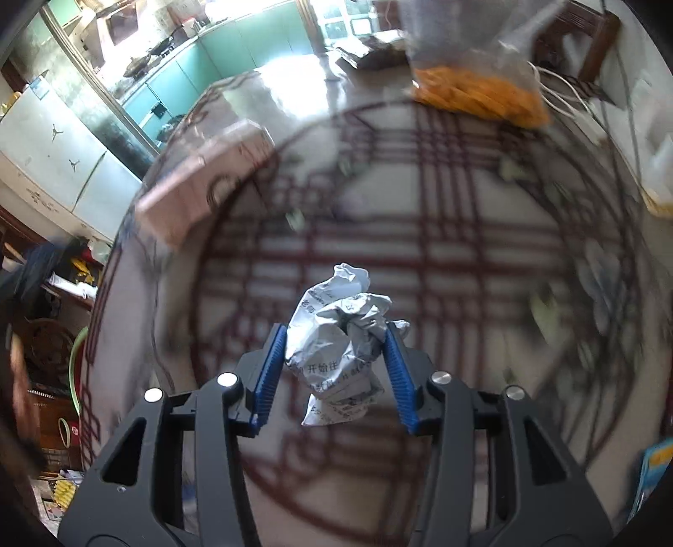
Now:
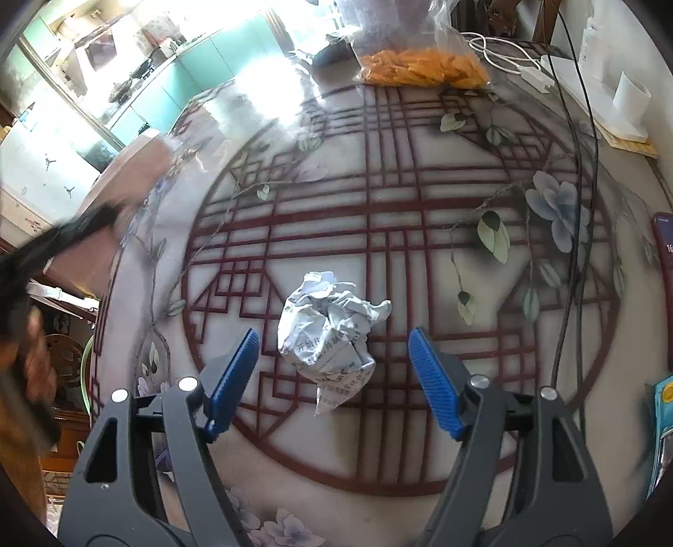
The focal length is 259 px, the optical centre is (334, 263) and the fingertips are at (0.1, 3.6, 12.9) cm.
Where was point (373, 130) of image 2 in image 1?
[429, 163]
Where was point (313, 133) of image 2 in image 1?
[358, 153]
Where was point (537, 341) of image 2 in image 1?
[563, 418]
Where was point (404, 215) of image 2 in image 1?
[461, 277]
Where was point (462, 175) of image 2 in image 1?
[521, 236]
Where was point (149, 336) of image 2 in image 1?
[150, 364]
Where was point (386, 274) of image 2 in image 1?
[437, 346]
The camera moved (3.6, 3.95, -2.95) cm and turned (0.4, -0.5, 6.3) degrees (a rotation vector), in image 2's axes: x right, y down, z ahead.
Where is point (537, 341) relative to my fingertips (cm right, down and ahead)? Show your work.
Same point in image 1: (563, 418)
Lens distortion: too large to triangulate
Estimated depth ~ 12.8 cm
Right of the camera ~ 13.6 cm
Down from the camera ~ 5.2 cm
From the fingertips = (right, down, depth) - fingertips = (13.6, 5.2, 12.8) - (0.1, 3.6, 12.9) = (13.5, 1.6, -0.1) cm
If I closed now, would that point be between the fingertips? no
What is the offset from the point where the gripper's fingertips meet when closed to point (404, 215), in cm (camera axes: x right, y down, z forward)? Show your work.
Same point in image 1: (461, 277)
Lens distortion: too large to triangulate
Estimated depth ~ 19.2 cm
Right of the camera ~ 5.4 cm
Down from the camera ~ -3.7 cm
From the fingertips = (right, down, depth) - fingertips = (5.4, -3.7, 19.2) - (0.1, 3.6, 12.9) = (5.3, -7.3, 6.3) cm
If I closed now, would that point be between the fingertips? no
